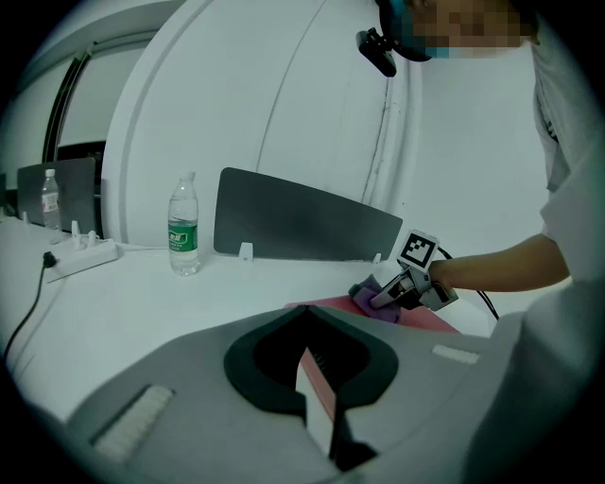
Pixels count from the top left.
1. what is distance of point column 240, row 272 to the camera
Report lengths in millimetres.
349 millimetres.
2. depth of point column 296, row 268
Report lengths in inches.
17.7 inches.
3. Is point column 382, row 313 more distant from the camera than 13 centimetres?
Yep.
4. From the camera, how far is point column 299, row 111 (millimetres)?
412 millimetres.
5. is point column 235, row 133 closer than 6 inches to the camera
Nope.
